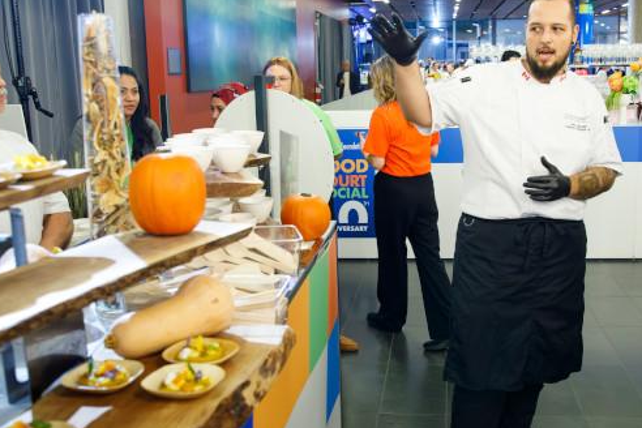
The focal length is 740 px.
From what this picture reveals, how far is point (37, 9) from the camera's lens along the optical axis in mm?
5180

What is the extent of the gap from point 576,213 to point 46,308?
1.98 m

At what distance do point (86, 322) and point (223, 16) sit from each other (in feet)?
23.4

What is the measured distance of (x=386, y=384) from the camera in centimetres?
388

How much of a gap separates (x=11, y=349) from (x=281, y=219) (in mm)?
1564

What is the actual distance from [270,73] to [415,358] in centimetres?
192

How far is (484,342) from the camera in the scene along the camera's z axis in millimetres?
2558

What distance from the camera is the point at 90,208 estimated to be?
156 centimetres

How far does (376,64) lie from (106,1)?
10.7 ft

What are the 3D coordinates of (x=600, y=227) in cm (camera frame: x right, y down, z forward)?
(241, 12, 620)

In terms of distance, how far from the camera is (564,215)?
2.49 metres

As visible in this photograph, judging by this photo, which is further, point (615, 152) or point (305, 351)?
point (615, 152)

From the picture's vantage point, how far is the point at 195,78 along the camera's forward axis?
24.4 feet

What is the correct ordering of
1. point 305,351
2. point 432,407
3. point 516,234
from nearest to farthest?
point 305,351
point 516,234
point 432,407

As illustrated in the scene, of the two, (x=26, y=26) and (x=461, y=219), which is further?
(x=26, y=26)

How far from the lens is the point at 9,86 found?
16.9 feet

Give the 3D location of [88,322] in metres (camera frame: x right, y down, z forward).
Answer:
(-0.51, 0.24, 1.66)

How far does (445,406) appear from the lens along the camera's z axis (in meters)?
3.60

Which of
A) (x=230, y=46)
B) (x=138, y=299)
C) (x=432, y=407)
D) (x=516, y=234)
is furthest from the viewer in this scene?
(x=230, y=46)

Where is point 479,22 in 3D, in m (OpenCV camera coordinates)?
(8.39, -10.11, 38.56)

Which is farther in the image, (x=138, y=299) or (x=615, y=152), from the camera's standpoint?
(x=615, y=152)

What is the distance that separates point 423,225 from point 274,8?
7445 millimetres

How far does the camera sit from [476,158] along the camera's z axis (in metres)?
2.57
